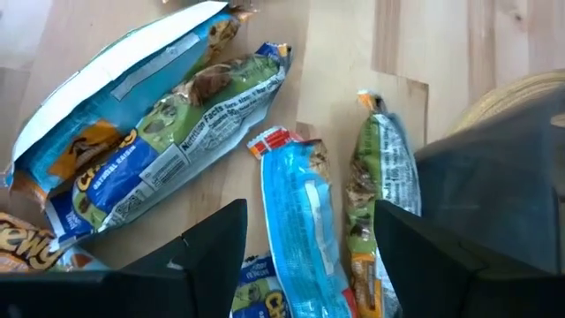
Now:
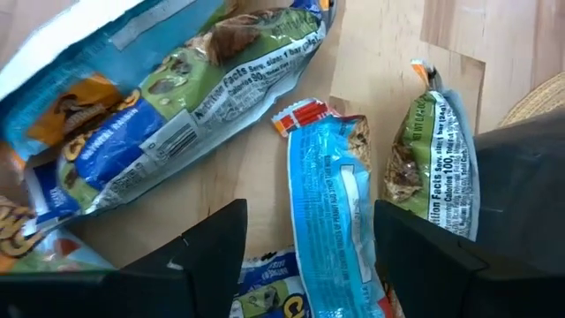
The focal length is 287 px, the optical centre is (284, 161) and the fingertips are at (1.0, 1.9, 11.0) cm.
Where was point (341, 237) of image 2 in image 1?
[307, 239]
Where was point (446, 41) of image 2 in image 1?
[393, 69]
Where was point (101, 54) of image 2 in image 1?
[105, 104]
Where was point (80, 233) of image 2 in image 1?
[91, 249]
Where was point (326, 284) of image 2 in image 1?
[297, 279]
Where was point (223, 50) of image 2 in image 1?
[203, 93]
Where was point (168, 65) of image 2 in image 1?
[158, 109]
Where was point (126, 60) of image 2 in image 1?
[124, 107]
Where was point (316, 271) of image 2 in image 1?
[288, 268]
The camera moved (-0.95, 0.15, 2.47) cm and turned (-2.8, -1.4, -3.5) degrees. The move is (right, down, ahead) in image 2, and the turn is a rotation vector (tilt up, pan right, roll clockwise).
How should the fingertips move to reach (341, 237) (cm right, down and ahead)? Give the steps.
Match in image 1: (307, 239)
Lens distortion: small
Corrected for the turn = (307, 239) rotated by (2.8, 1.4, 3.5) degrees = (309, 226)
Parallax in x = 309 - 341 = -32 px
Pixels from centre = 309 - 284 = 25 px
Depth = (focal length * move right - pixels from centre * move ahead) / parallax = (287 * (-0.95) - 25 * 2.47) / (-32) = (-272.65 - 61.75) / (-32) = -334.4 / (-32) = 10.4 cm
Right of the camera = (x - centre x) * depth / focal length = (341 - 284) * 10.4 / 287 = 2.1 cm
Down from the camera = (y - centre y) * depth / focal length = (237 - 161) * 10.4 / 287 = 2.8 cm
Offset = (right, down, depth) - fingertips = (2.1, 2.8, 10.4) - (1.0, 1.9, 11.0) = (1.1, 0.9, -0.6) cm
Would the fingertips close on that exact spot? yes
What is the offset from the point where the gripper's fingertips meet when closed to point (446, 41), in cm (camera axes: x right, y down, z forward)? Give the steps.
Match in image 1: (393, 69)
Lens distortion: small
Corrected for the turn = (393, 69) rotated by (2.8, 1.4, 3.5) degrees = (409, 60)
Parallax in x = 409 - 446 = -37 px
Pixels from centre = 409 - 284 = 125 px
Depth = (focal length * move right - pixels from centre * move ahead) / parallax = (287 * (-0.95) - 125 * 2.47) / (-37) = (-272.65 - 308.75) / (-37) = -581.4 / (-37) = 15.7 cm
Right of the camera = (x - centre x) * depth / focal length = (446 - 284) * 15.7 / 287 = 8.9 cm
Down from the camera = (y - centre y) * depth / focal length = (41 - 161) * 15.7 / 287 = -6.6 cm
Offset = (right, down, depth) - fingertips = (8.9, -6.6, 15.7) - (1.0, 1.9, 11.0) = (7.9, -8.5, 4.7) cm
Would the fingertips close on that exact spot? no
